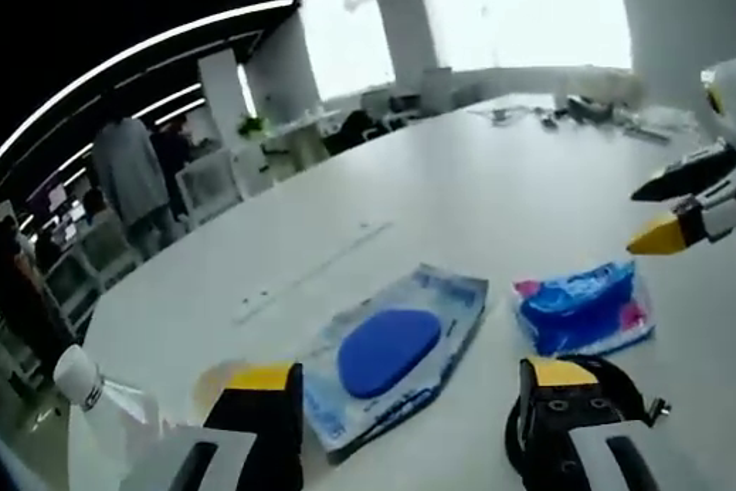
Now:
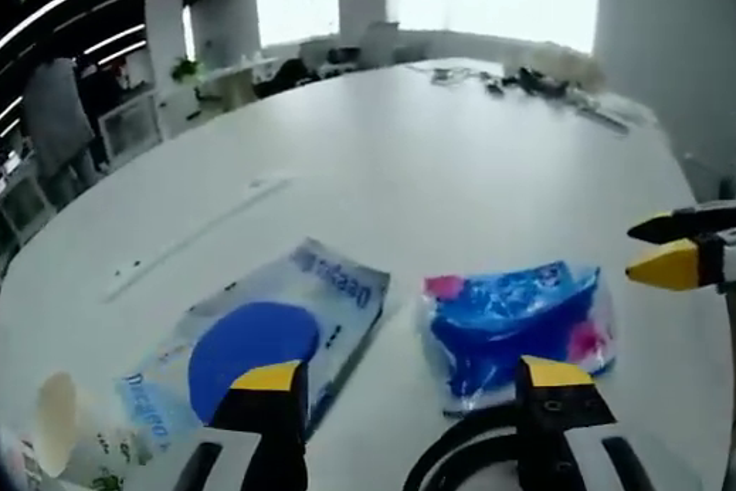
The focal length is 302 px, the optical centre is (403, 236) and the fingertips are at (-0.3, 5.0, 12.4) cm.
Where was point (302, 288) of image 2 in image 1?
[425, 298]
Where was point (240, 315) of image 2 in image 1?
[376, 320]
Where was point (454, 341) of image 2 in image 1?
[537, 319]
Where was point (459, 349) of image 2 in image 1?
[540, 324]
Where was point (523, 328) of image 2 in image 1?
[584, 306]
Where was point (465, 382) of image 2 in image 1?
[546, 347]
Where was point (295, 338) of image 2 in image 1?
[423, 331]
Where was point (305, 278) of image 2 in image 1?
[426, 291]
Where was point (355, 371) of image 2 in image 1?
[470, 345]
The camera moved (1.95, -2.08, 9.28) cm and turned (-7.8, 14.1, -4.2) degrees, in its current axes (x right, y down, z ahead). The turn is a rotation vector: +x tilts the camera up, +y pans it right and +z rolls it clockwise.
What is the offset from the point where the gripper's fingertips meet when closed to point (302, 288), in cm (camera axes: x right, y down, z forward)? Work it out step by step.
Match in image 1: (425, 298)
Lens distortion: too large to triangulate
Depth ≈ 22.7 cm
Right of the camera ≈ -8.0 cm
Down from the camera ≈ 4.1 cm
From the fingertips = (right, down, depth) - fingertips = (-8.0, 4.1, 22.7) - (-0.3, 5.0, 12.4) = (-7.7, -0.9, 10.3) cm
Is that point where the fingertips would close? no
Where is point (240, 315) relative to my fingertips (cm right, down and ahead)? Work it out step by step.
Match in image 1: (376, 320)
Lens distortion: too large to triangulate
Depth ≈ 19.5 cm
Right of the camera ≈ -12.1 cm
Down from the camera ≈ 5.9 cm
From the fingertips = (right, down, depth) - fingertips = (-12.1, 5.9, 19.5) - (-0.3, 5.0, 12.4) = (-11.8, 0.9, 7.1) cm
Is that point where the fingertips would close? no
